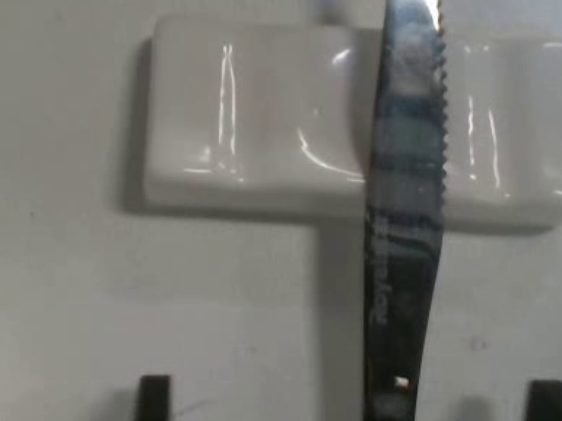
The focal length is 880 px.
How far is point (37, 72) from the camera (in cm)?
22.0
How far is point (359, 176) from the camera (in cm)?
20.2
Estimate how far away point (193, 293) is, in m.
0.217
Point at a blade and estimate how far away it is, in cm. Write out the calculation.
Pixel: (409, 130)
Edge pixels: (367, 227), (443, 230)
Span in the image = √((443 - 367)² + (230 - 227)²) = 76 px
Real span ≈ 1.8 cm
Distance from the camera = focal length × real span / span in the image = 880 × 1.8 / 76 = 20.8 cm
